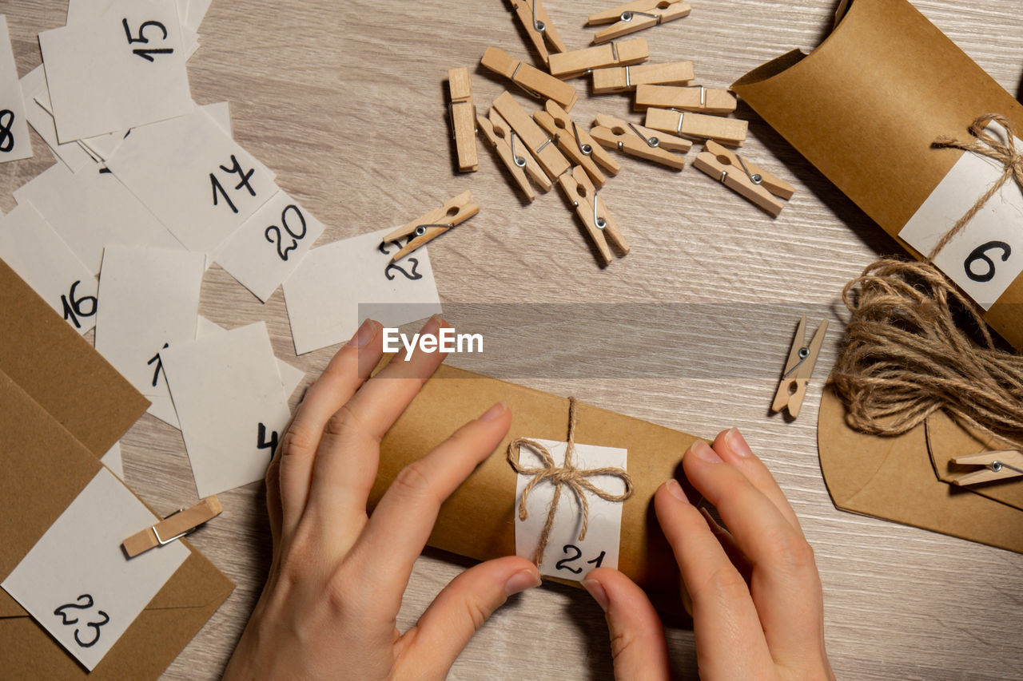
Determine the physical width of the white paper number tag at x=570, y=513.
3.2 cm

Length of the wooden clothespin at x=698, y=126 (longest side)?
3.5 cm

What width must the gripper clear to close on the wooden clothespin at x=698, y=126?
0.8 cm

Let's figure out how wide the white paper square at x=227, y=406 is.
3.9 cm

How long is the white paper square at x=227, y=406 from one end to the other?
5.5 cm

Let me know the depth of the brown cardboard piece at x=496, y=477.
25.6 cm

